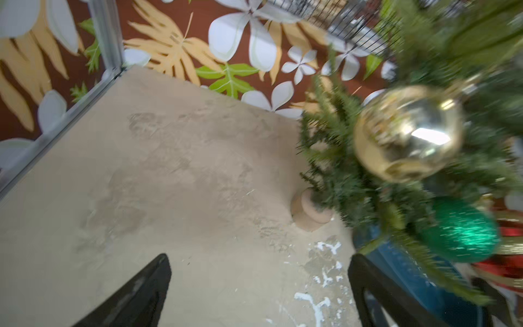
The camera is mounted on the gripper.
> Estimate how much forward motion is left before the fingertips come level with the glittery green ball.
Approx. 5cm.
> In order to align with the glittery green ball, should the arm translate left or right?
Right, as far as I can tell.
